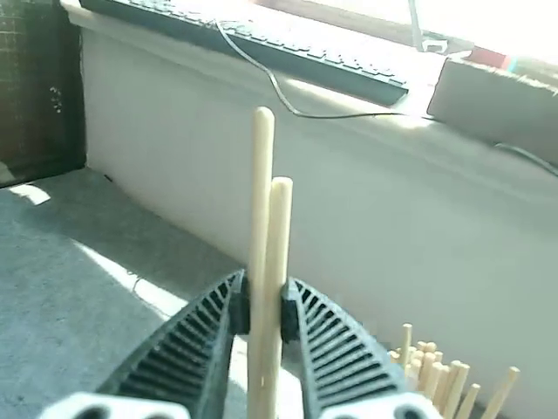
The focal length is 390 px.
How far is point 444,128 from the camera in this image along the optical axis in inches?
13.53

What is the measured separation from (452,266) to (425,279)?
0.116 ft

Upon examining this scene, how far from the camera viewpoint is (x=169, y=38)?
46.9 cm

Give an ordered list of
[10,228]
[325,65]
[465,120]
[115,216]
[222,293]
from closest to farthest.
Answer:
1. [222,293]
2. [465,120]
3. [325,65]
4. [10,228]
5. [115,216]

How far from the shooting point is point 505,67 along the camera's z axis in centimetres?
34.2

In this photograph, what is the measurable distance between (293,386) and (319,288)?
13.6cm

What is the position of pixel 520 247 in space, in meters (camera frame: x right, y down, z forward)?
(0.216, 0.035, 0.368)

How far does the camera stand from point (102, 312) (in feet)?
1.49

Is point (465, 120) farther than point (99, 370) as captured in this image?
No

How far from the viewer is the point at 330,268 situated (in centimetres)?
50.0

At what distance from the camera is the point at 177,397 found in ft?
0.26

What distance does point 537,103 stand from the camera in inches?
11.60

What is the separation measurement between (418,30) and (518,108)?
1.328ft

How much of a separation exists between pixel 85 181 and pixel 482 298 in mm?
630

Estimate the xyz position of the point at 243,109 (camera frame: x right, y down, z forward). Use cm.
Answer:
(-5.5, -12.3, 48.1)

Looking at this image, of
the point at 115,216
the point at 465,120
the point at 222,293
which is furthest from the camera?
the point at 115,216

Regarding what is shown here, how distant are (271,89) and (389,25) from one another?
1.307 feet

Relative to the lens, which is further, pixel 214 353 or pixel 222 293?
pixel 222 293

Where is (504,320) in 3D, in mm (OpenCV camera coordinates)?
(220, 113, 403)

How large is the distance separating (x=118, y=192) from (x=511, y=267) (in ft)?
1.93

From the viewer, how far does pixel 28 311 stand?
0.43m

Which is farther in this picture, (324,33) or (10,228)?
(324,33)

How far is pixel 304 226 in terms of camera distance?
1.636ft
